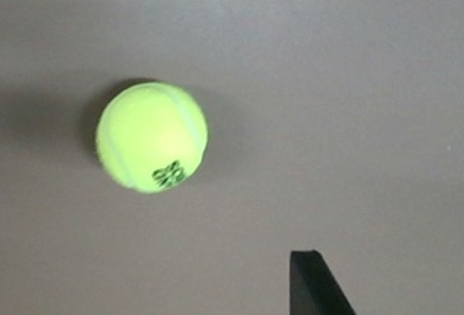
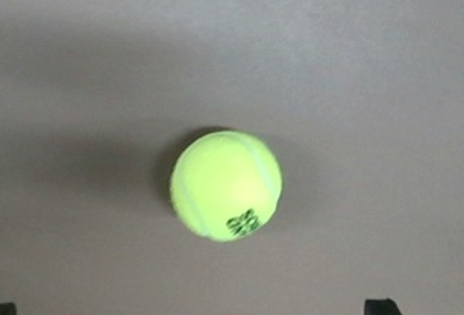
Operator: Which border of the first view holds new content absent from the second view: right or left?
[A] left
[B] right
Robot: B
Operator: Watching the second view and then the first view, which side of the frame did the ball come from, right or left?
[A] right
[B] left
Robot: A
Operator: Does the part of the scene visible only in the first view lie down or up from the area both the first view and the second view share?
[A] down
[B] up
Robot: A
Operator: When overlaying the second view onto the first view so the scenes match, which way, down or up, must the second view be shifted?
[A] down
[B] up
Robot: B
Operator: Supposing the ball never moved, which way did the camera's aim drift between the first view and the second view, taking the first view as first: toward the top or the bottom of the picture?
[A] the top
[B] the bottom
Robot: A
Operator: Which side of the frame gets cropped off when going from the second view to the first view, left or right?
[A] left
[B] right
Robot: A
